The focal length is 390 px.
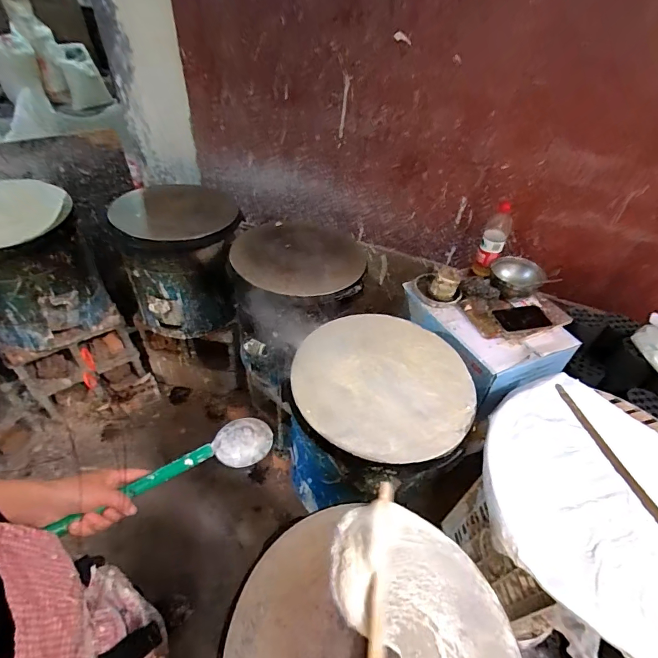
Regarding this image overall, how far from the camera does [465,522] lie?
947 millimetres

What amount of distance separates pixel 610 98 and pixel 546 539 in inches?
42.34

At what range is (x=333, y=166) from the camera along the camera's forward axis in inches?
59.83

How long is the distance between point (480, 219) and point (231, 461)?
3.812 feet

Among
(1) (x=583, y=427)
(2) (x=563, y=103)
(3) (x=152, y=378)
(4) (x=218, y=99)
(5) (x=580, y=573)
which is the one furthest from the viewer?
(3) (x=152, y=378)

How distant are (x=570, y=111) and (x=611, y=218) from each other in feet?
1.101

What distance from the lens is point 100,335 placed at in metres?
1.387

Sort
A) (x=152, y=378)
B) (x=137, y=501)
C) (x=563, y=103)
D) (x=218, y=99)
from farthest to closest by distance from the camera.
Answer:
(x=152, y=378) → (x=218, y=99) → (x=137, y=501) → (x=563, y=103)

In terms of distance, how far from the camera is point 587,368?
3.423 ft

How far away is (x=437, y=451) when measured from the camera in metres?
0.696

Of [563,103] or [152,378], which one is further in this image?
[152,378]

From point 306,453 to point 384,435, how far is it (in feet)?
0.679

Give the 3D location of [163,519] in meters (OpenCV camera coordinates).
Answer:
(-0.545, 0.626, 1.269)

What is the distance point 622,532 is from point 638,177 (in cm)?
92.8

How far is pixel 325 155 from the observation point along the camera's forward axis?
1507 millimetres

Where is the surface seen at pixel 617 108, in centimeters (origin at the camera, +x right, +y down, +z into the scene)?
(74.6, -57.1, 99.8)

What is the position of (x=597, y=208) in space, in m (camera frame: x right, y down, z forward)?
(0.800, -0.360, 1.149)

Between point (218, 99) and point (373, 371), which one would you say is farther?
point (218, 99)

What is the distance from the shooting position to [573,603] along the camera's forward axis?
0.572 meters

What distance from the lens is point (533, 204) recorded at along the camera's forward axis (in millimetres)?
1223

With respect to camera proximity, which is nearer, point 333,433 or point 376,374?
point 333,433

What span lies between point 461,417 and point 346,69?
118.5 centimetres

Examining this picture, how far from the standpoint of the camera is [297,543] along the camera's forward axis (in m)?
0.570
